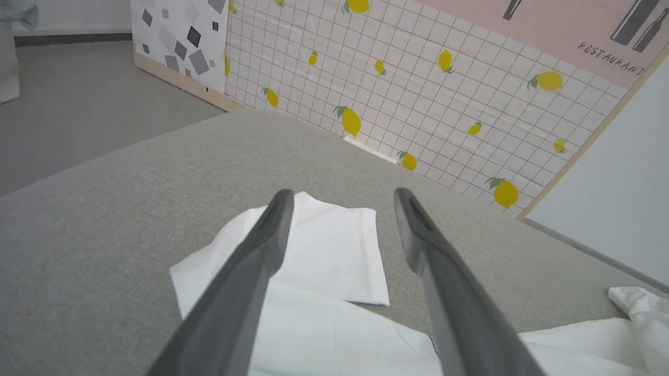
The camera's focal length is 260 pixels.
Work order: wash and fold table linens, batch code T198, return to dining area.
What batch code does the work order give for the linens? T198
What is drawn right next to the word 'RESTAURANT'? Dark bottle shapes
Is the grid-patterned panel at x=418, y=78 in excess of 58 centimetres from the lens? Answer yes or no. yes
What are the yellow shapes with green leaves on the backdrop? They are pictures of lemons.
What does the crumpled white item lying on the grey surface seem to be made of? Fabric
